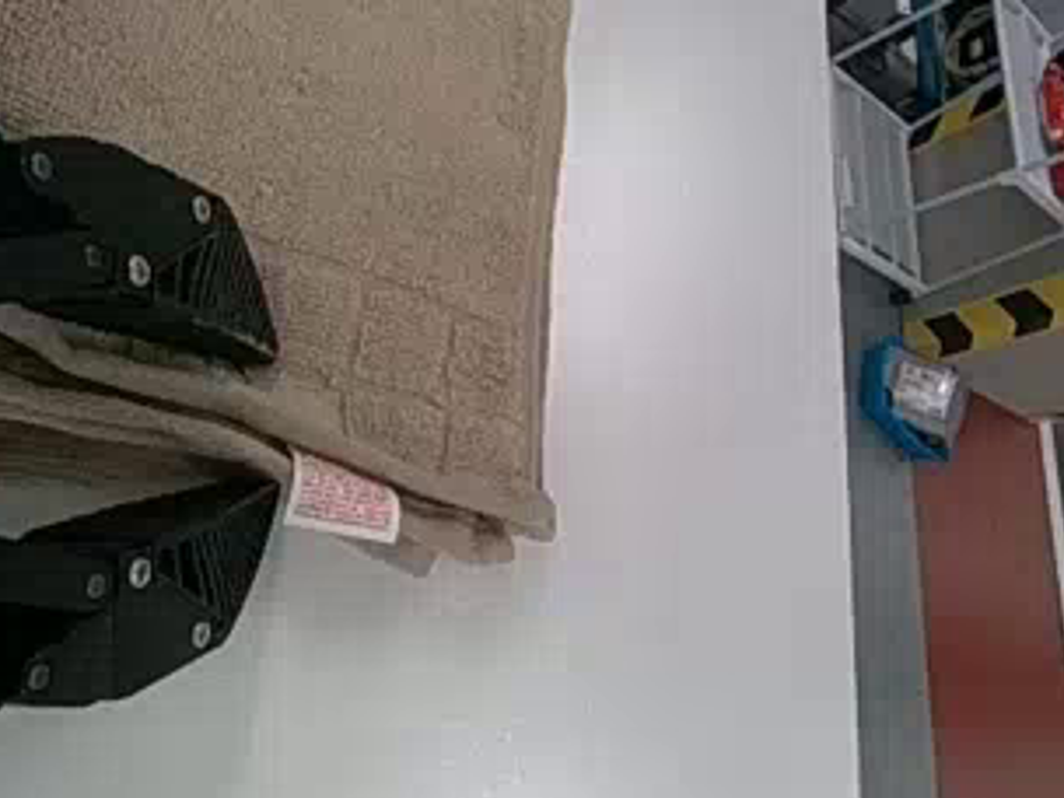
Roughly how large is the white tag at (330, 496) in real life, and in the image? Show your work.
Physical size ≈ 3.0 cm
Edge pixels: (291, 488), (400, 513)
Size in the image = sqrt((400 - 291)^2 + (513 - 488)^2) = 112 px
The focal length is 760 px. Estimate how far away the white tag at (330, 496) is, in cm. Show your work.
Depth = focal length * physical size / size in the image = 760 * 3.0 / 112 = 20.4 cm
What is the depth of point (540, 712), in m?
0.241
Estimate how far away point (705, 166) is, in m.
0.351
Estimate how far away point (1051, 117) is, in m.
1.677
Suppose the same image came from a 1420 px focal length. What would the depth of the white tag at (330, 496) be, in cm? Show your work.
Depth = focal length * physical size / size in the image = 1420 * 3.0 / 112 = 38.0 cm
